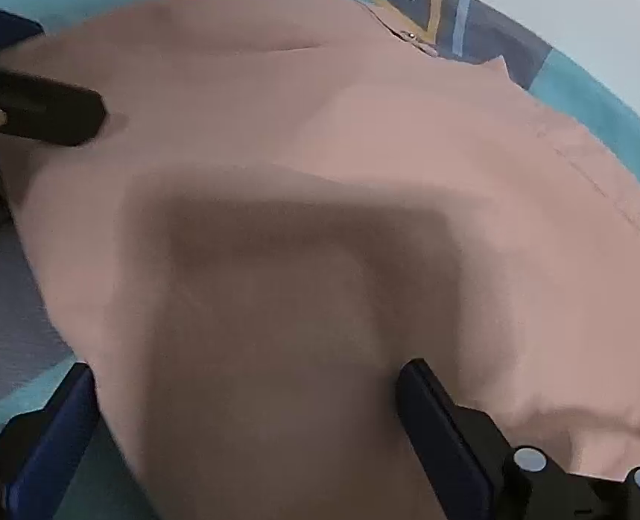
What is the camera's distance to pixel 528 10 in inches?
13.54

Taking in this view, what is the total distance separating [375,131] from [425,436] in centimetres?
10.3

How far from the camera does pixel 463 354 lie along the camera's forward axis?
11.8 centimetres

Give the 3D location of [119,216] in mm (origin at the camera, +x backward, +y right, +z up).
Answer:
(-114, -53, 12)

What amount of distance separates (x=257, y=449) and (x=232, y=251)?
5.2cm

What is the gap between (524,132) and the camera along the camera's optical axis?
0.180 m

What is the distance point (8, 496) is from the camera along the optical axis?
5.4 cm

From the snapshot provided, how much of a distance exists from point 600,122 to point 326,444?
0.369 metres

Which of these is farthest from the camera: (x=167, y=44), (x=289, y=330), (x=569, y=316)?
(x=167, y=44)

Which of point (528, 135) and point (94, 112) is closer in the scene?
point (94, 112)

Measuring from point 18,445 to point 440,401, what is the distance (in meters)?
0.082

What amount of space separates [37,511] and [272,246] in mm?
86

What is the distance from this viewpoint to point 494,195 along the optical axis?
15.1 cm

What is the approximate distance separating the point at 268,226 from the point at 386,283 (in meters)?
0.036

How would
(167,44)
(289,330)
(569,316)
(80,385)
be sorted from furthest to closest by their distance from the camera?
(167,44)
(569,316)
(289,330)
(80,385)

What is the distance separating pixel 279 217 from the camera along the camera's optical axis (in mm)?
127

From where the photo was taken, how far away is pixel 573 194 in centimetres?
16.9

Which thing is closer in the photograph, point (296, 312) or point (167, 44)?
point (296, 312)

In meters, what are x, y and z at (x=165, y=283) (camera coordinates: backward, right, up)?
(-0.110, -0.038, -0.006)

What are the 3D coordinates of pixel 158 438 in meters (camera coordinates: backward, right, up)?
(-0.092, -0.035, -0.040)

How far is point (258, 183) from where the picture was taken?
0.429ft

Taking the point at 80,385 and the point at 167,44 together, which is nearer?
the point at 80,385

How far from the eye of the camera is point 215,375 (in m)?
0.102
